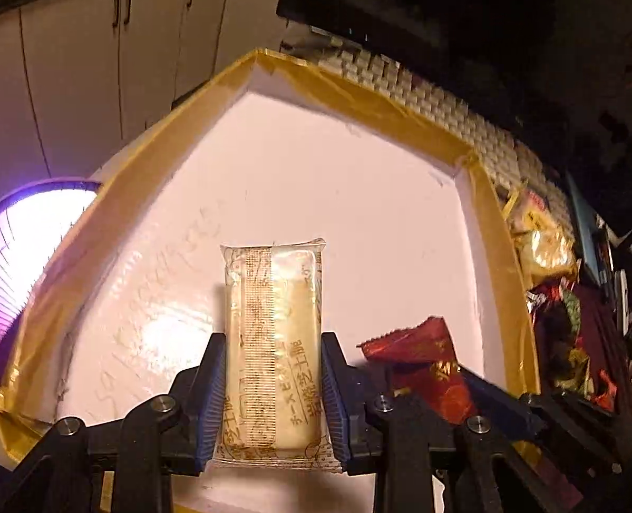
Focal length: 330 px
Along the viewing direction, how far away is the spot at pixel (136, 126)? Tell me briefly.
The spot at pixel (136, 126) sits about 1.088 meters away.

Along the viewing direction, how far away is the spot at pixel (453, 405)? Tell me briefly.
The spot at pixel (453, 405) sits about 0.117 meters away.

Along the viewing direction, how far away is the spot at pixel (137, 58)? Tell me briefly.
The spot at pixel (137, 58) sits about 0.864 meters away.

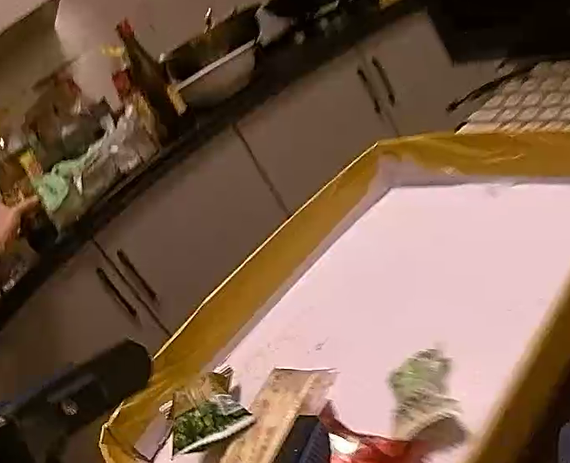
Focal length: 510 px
Along the viewing direction, how far away is the spot at pixel (553, 201)? Tell me briefly.
The spot at pixel (553, 201) sits about 0.298 meters away.

Along the viewing direction, how far away is the spot at pixel (493, 219)? Tell me briefly.
The spot at pixel (493, 219) sits about 0.318 meters away.

Along the viewing direction, how far away is the spot at pixel (99, 258)? Tell me briefly.
The spot at pixel (99, 258) sits about 0.985 meters away.

